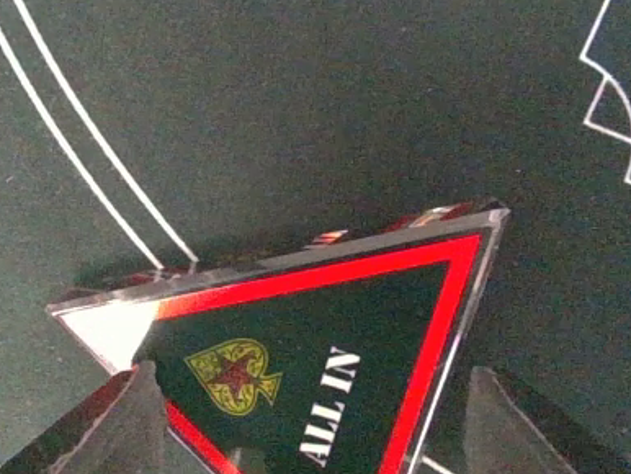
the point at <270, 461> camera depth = 10 cm.
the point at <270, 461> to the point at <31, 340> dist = 4 cm.
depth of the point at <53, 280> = 11 cm.
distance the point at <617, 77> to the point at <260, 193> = 6 cm.
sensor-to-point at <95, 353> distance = 10 cm.
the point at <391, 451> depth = 10 cm.
